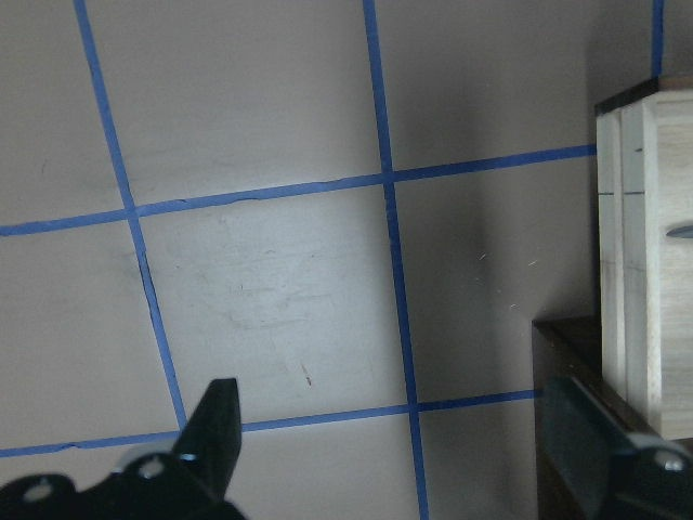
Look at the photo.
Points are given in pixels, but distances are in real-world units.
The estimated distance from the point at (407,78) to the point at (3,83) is 35.0 centimeters.
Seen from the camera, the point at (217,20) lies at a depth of 42.4 centimeters.
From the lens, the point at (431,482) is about 54.1 centimeters away.
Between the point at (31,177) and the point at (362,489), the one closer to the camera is the point at (31,177).
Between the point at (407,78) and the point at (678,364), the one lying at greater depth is the point at (407,78).
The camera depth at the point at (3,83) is 43.6 centimeters.
